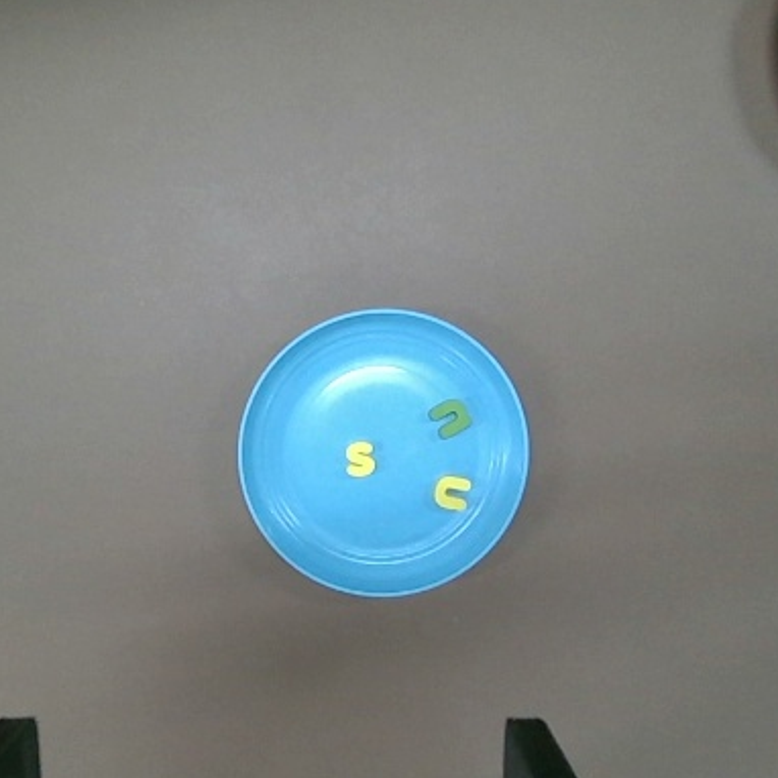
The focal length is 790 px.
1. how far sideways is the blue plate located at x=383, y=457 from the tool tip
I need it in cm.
It comes to 5.1 cm to the right.
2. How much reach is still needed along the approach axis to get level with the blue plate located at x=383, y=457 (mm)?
About 392 mm, forward only.
